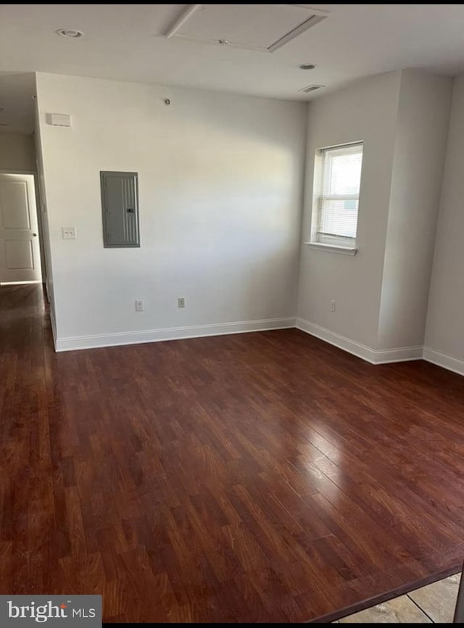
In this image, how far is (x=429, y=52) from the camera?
3.24 meters

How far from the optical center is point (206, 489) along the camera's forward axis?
2354mm

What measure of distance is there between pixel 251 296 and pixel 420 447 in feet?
9.31

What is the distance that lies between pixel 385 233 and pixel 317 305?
133 cm

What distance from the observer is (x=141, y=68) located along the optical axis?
3.75 meters

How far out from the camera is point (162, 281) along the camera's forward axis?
15.9 ft

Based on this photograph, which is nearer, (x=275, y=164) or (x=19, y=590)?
(x=19, y=590)

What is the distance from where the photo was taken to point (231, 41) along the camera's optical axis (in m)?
3.03

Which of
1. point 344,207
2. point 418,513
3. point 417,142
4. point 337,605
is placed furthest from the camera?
point 344,207

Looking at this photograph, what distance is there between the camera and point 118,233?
4539mm

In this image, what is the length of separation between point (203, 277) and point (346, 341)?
1699mm

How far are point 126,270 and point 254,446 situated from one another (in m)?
2.59

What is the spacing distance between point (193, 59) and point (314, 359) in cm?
284

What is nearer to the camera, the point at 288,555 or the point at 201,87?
the point at 288,555

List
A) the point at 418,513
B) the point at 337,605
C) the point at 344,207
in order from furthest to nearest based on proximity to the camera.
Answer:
1. the point at 344,207
2. the point at 418,513
3. the point at 337,605

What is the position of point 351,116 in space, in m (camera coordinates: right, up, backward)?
(1.17, 1.92, -4.34)

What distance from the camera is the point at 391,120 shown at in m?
3.90

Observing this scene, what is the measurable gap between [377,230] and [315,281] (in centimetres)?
116

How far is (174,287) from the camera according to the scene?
16.1 ft

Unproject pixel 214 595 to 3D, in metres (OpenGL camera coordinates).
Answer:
(-0.06, -1.07, -1.70)

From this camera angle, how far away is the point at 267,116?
16.0 feet

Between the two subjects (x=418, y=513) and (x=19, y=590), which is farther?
(x=418, y=513)

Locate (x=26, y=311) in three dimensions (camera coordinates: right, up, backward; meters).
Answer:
(-2.87, 0.04, -6.24)
